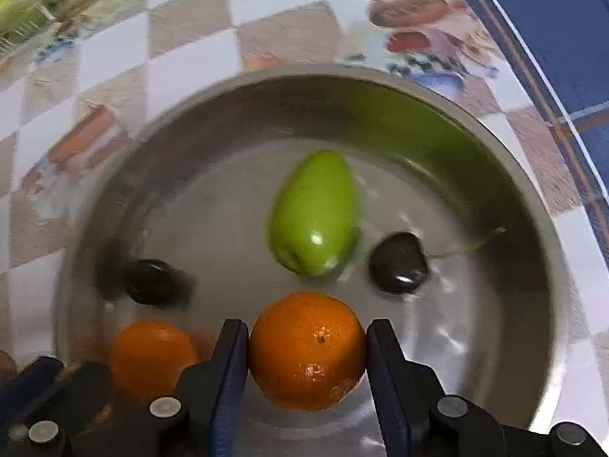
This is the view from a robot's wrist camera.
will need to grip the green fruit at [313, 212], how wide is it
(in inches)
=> 1.4 inches
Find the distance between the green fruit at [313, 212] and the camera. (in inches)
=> 6.5 inches
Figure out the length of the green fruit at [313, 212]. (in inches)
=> 2.2 inches
